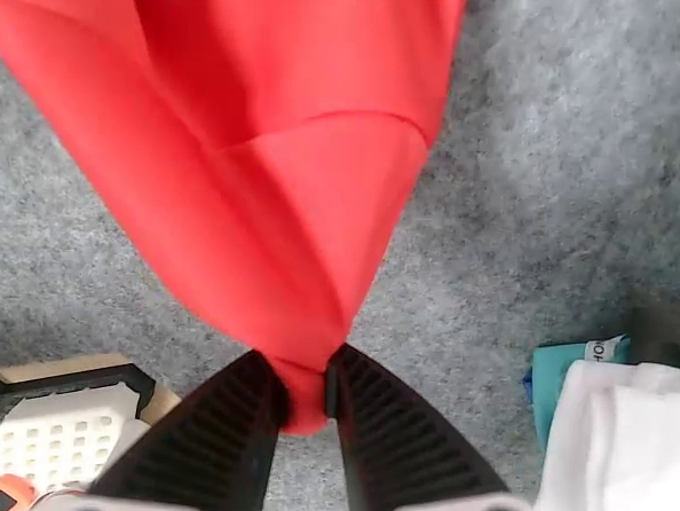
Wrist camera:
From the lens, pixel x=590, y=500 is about 15 cm away.
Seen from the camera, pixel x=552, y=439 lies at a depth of 17 cm.
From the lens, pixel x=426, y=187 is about 18 cm away.
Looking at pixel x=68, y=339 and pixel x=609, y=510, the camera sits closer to pixel x=609, y=510.
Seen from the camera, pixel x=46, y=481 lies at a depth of 22 cm.
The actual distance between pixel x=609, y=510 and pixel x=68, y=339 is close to 20 cm.
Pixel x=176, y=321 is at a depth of 21 cm.
